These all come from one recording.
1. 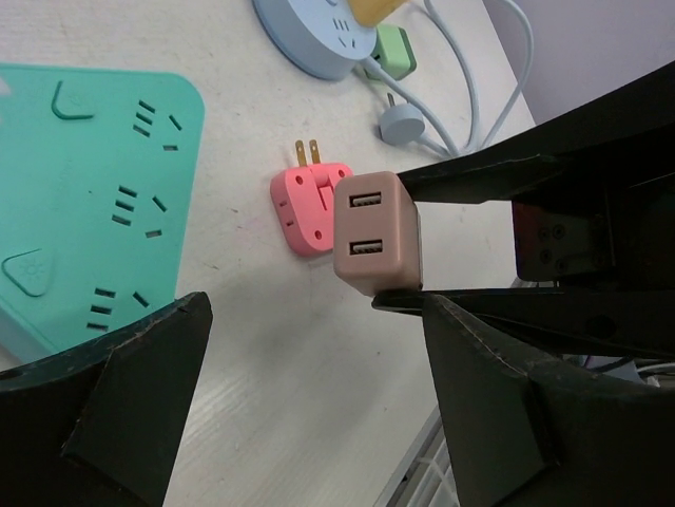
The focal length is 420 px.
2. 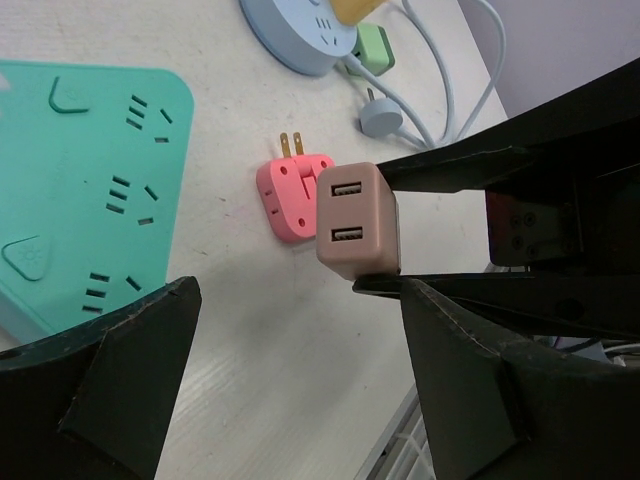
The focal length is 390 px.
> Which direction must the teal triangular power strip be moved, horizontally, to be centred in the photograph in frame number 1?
right
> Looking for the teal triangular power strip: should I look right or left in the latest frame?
left
